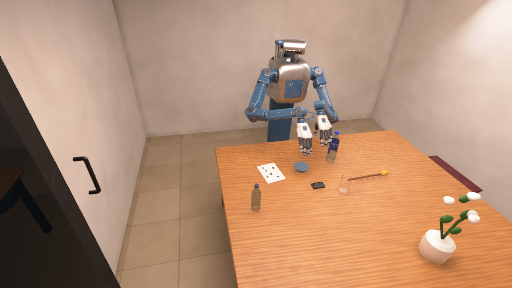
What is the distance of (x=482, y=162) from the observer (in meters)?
2.74

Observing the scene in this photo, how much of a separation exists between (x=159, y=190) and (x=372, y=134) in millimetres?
2376

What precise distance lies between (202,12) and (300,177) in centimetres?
226.9

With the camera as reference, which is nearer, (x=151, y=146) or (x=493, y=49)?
(x=493, y=49)

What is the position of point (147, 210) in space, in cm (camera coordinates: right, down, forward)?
(-111.5, 68.4, 263.0)

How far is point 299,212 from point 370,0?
308.9cm

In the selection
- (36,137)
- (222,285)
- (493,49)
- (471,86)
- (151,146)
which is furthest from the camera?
(151,146)

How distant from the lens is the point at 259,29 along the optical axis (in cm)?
324.8

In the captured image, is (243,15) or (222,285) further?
(243,15)

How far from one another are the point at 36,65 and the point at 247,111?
4.427 ft

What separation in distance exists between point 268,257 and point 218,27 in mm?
2710

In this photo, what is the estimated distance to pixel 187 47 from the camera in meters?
3.18

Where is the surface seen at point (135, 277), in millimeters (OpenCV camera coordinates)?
(-972, 1077, 2064)

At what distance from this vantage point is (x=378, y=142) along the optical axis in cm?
251.4

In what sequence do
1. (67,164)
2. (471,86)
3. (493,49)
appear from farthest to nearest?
(471,86), (493,49), (67,164)

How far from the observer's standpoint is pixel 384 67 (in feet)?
13.04

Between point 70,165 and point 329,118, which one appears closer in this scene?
point 70,165

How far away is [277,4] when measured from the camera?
123.31 inches

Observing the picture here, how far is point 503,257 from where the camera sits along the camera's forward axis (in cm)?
152.3

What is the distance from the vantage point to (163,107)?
11.618 ft

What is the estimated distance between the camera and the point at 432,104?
10.701ft

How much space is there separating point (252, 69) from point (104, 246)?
8.659ft

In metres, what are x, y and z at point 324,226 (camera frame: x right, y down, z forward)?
(0.445, 0.537, 1.664)
